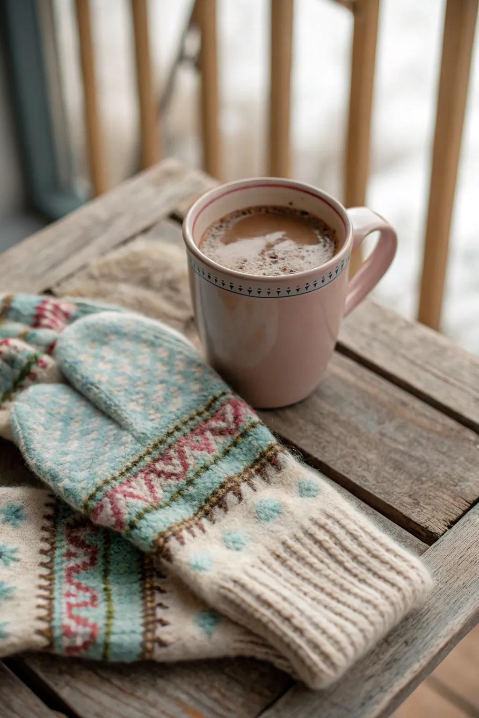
Please give distance of the pink mug at x=278, y=306 from the knitted mitten at x=213, y=493. Use mm.
102 millimetres
Give me the depth of the knitted mitten at x=213, y=493. Use mm.
592 millimetres
How far is it from the surface at x=417, y=354 over to the surface at x=310, y=205 in mm?
120 millimetres
What's the depth to the pink mug at x=278, y=306 in mm?
603 millimetres
Is the surface at x=417, y=354 in excess of 300 millimetres from the lens?
yes
So how far away from us is the surface at x=453, y=488 in this picture in mm?
628 millimetres
